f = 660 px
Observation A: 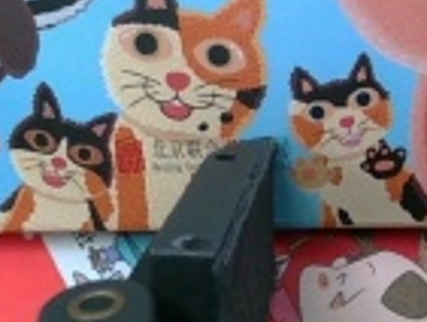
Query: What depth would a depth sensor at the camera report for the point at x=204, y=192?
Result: 8.2 cm
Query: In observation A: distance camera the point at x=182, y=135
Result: 9.4 cm
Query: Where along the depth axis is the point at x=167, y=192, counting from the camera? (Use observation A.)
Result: 9.6 cm
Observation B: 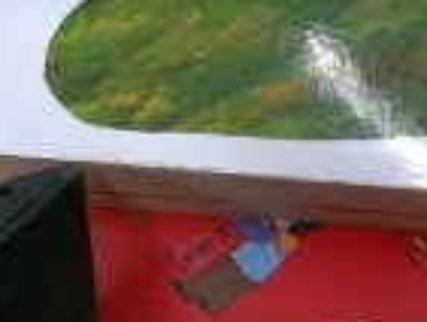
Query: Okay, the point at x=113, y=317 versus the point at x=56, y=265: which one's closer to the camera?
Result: the point at x=56, y=265
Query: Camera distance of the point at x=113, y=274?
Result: 10.4 cm
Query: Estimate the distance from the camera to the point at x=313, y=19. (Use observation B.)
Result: 9.3 cm
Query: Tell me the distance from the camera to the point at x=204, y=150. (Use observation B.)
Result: 8.5 cm
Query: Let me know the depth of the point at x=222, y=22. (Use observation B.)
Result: 9.5 cm
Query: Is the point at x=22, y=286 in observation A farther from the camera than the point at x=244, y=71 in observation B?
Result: yes
